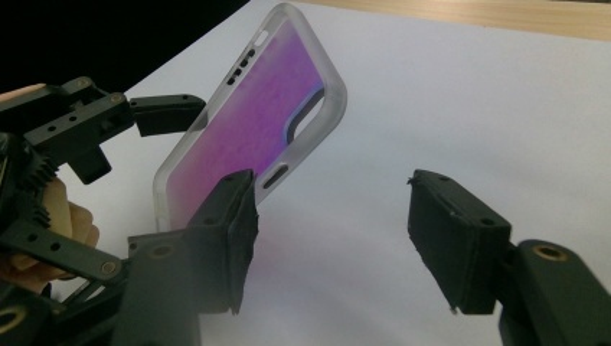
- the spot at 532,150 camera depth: 0.226 m
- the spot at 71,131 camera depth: 0.157 m
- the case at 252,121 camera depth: 0.150 m
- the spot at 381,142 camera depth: 0.271 m
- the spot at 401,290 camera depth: 0.194 m
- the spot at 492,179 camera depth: 0.221 m
